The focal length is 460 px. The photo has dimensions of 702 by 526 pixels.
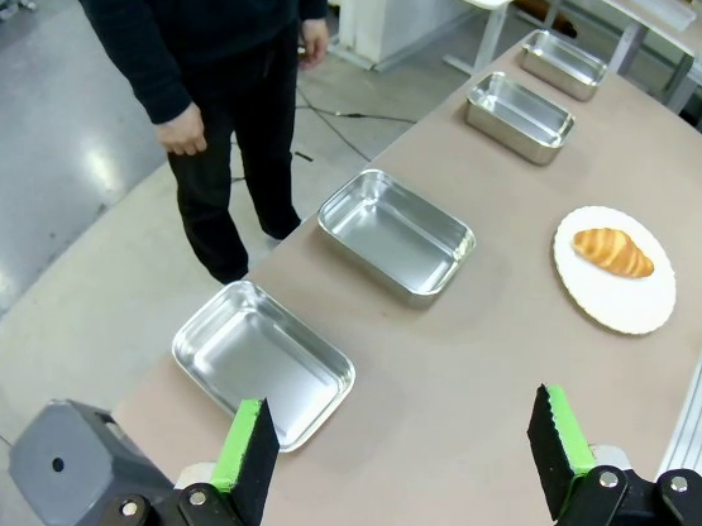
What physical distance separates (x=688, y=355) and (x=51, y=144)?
2.559 m

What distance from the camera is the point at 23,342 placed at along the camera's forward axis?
1.426 m

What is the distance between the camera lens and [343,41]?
228.3cm

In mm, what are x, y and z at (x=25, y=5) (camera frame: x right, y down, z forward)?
(-2667, -2130, 2638)

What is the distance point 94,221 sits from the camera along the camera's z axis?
5.602 feet

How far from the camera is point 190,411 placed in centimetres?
49.4

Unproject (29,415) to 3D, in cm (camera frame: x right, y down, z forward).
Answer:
(-115.5, 52.5, 129.2)

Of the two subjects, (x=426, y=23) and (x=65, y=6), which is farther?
(x=65, y=6)

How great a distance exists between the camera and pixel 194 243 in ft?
4.388

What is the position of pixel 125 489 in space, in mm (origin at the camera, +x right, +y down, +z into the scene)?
(-526, 515, 880)

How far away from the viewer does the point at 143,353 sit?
1.449m

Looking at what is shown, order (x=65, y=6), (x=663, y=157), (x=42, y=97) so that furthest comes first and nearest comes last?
(x=65, y=6) > (x=42, y=97) > (x=663, y=157)

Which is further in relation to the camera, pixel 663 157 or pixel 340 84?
pixel 340 84

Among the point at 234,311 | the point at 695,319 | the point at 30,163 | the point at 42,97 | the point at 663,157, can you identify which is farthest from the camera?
the point at 42,97

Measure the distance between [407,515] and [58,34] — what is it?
3.490m

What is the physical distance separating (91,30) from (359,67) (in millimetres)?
1882

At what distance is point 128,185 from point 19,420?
1063 mm

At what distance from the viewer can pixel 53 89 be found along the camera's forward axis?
215.4cm

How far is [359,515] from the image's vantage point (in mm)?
444

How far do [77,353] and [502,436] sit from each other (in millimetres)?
1496

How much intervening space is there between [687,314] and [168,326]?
149.4 centimetres

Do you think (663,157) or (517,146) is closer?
(517,146)

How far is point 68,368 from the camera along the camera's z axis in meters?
1.397
